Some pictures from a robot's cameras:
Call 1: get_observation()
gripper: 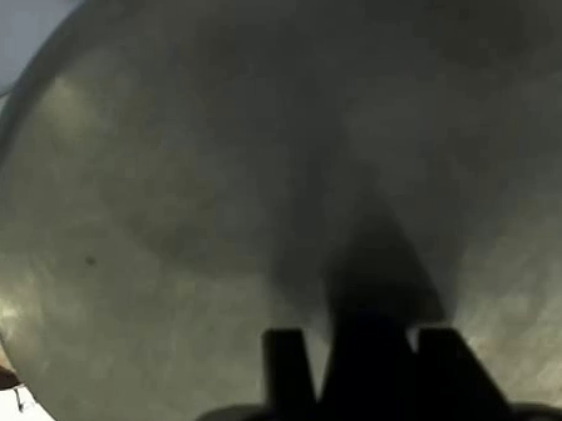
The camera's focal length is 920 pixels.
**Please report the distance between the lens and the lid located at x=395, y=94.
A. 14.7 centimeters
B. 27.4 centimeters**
A. 14.7 centimeters

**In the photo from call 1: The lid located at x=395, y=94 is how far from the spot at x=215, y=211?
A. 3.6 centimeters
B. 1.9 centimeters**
A. 3.6 centimeters

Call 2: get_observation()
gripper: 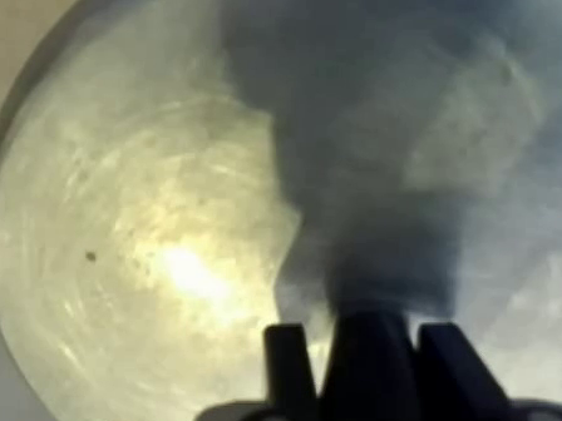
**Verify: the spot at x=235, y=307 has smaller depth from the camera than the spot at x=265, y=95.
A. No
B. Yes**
A. No

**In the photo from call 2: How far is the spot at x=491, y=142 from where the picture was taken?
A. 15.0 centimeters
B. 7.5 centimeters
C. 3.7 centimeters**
A. 15.0 centimeters

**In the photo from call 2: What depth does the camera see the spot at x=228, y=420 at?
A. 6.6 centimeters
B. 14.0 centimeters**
B. 14.0 centimeters

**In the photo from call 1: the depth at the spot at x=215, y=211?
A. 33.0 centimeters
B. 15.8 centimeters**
B. 15.8 centimeters

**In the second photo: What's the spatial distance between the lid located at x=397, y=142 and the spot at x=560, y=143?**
2.5 centimeters

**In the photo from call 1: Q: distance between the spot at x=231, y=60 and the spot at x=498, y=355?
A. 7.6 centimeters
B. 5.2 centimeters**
A. 7.6 centimeters

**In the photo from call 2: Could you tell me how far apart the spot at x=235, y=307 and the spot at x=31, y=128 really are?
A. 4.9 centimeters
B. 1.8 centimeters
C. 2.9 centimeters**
A. 4.9 centimeters

